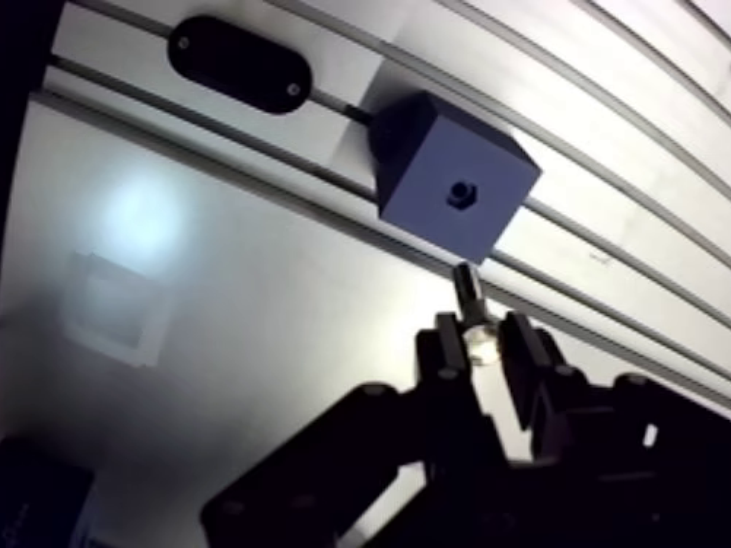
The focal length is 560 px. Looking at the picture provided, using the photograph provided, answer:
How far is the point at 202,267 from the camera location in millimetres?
420

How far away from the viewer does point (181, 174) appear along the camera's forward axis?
1.249 feet

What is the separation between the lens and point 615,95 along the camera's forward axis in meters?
0.36

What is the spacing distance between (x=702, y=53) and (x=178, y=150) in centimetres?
39.9

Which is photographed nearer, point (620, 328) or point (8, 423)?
point (620, 328)

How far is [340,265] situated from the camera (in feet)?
1.39

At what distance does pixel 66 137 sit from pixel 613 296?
0.46 metres

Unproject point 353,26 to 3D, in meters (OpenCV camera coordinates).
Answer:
(-0.009, -0.166, 0.350)

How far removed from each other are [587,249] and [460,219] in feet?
0.50

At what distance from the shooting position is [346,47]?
0.35m

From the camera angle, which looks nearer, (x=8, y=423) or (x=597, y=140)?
(x=597, y=140)

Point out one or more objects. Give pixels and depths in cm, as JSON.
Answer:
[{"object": "table", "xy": [205, 321], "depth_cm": 44.6}, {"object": "blue block", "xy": [423, 145], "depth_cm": 31.6}]

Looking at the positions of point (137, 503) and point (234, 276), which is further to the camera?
point (137, 503)

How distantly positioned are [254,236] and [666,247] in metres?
0.34

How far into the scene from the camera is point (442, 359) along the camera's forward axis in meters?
0.15

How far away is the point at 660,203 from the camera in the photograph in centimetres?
40.8

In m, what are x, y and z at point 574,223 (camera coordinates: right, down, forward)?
(0.166, -0.041, 0.425)

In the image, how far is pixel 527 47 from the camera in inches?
14.10
